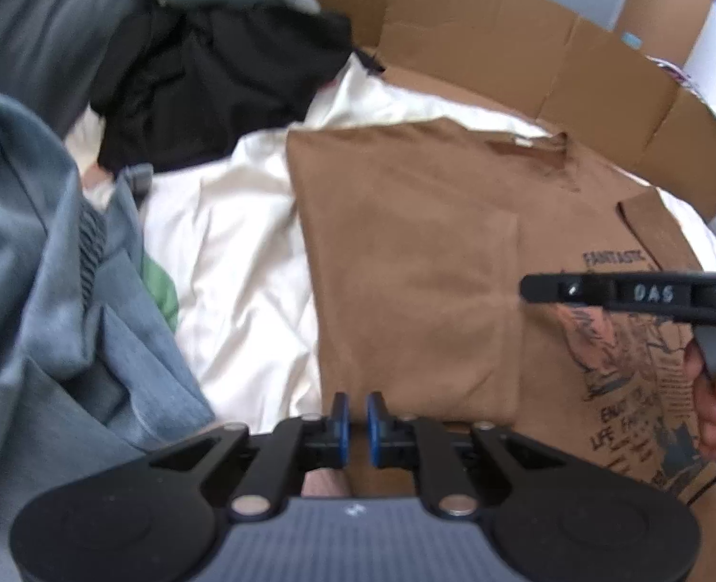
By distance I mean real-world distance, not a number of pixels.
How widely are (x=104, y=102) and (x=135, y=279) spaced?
209 millimetres

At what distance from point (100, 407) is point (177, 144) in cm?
21.8

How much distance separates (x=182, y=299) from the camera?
188mm

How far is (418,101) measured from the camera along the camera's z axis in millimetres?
390

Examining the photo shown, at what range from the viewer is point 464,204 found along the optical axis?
282 millimetres

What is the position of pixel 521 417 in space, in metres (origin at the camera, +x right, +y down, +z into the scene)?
(0.102, 0.077, 0.192)

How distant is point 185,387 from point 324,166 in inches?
7.46

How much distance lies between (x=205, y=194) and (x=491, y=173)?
10.23 inches

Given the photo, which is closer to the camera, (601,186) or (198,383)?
(198,383)

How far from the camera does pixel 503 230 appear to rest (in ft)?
0.904

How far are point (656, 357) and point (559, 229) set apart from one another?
15.9cm

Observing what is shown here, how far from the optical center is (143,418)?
13.7cm

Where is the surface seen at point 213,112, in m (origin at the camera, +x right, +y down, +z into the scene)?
(-0.120, -0.151, 0.252)

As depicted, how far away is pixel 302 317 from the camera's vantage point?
208 millimetres

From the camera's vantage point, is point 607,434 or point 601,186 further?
point 601,186

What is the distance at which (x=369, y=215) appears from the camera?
246mm

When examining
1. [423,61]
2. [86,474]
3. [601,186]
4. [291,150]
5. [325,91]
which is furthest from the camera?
[423,61]

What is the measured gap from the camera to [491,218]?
28.1 centimetres

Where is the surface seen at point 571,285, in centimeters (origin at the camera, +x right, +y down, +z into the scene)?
(11.4, -0.5, 16.5)

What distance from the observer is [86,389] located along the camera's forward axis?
132 millimetres

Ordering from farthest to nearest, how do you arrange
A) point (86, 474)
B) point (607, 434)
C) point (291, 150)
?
point (291, 150) → point (607, 434) → point (86, 474)

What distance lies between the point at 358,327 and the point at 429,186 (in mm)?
149

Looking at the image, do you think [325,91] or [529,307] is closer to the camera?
[529,307]
